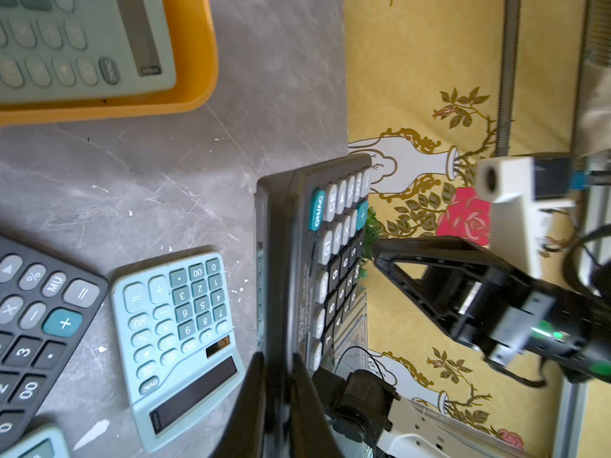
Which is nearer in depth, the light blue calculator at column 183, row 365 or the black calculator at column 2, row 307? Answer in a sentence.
The black calculator is closest.
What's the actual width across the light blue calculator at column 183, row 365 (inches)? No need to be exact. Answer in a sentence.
My estimate is 5 inches.
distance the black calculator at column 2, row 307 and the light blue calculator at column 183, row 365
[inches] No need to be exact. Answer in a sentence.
That's roughly 6 inches.
